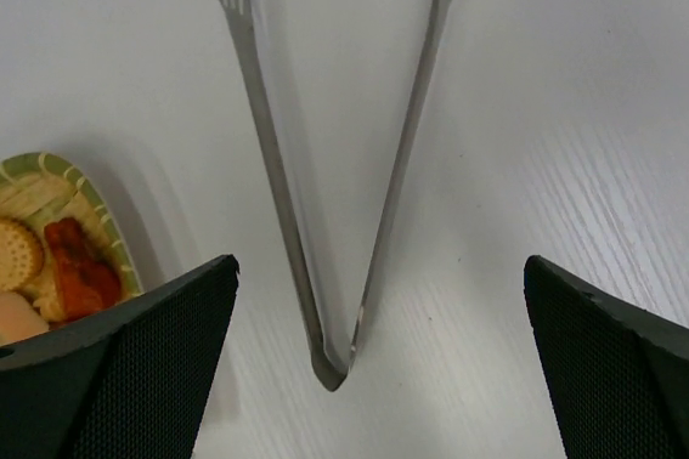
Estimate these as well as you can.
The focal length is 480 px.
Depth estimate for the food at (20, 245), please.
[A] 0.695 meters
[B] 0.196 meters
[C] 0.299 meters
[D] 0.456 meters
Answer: C
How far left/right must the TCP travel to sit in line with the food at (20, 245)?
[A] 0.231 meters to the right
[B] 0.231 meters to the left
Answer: B
